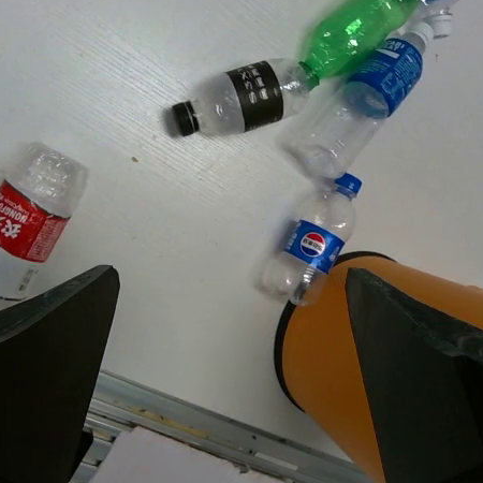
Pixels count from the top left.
To get the green bottle at (340, 43) onto the blue-labelled bottle at (331, 140), is the required image direction down or up?
Answer: Down.
Is the blue-labelled bottle at (331, 140) less than 14 cm wide? True or false?
Answer: True.
